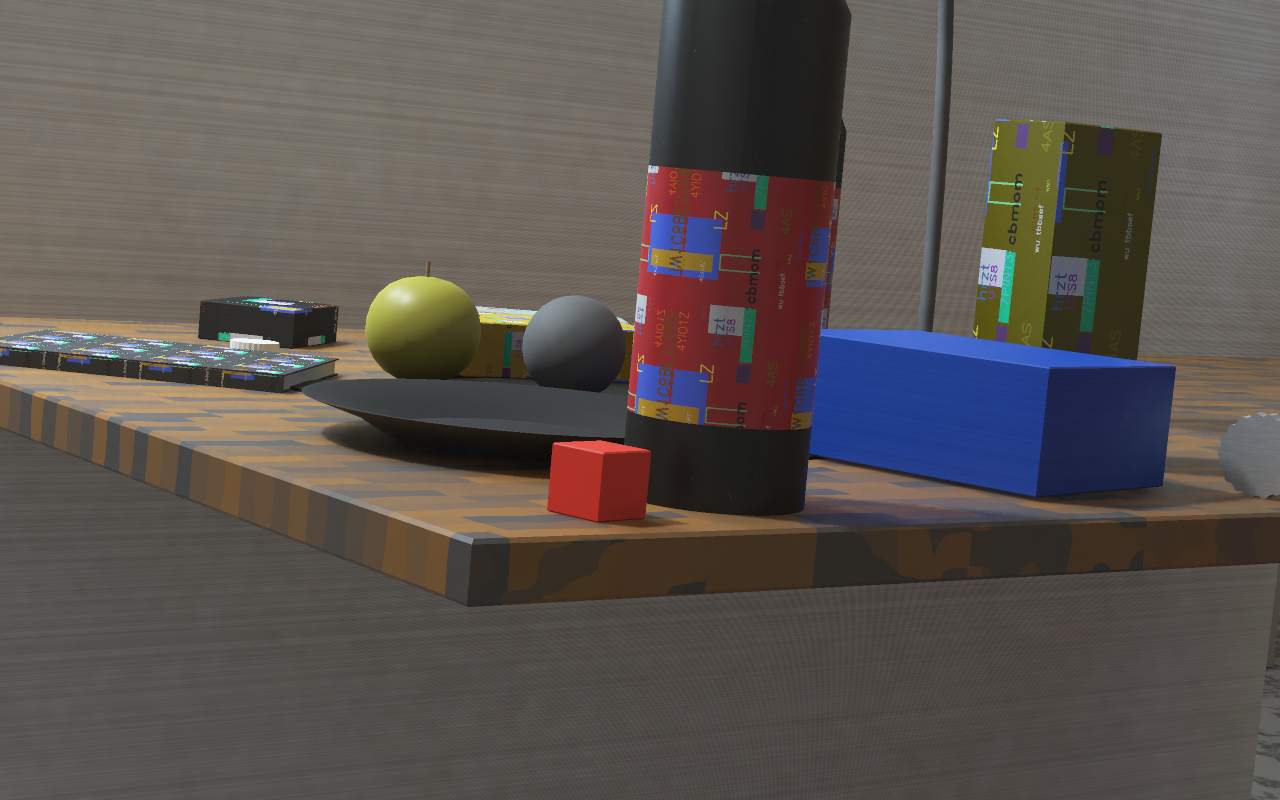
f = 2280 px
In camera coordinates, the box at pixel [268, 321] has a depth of 1.67 metres.
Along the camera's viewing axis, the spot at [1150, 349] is 2.51 metres out.
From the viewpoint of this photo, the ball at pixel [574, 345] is 1.43 metres away.
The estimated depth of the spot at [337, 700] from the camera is 1.94 metres.
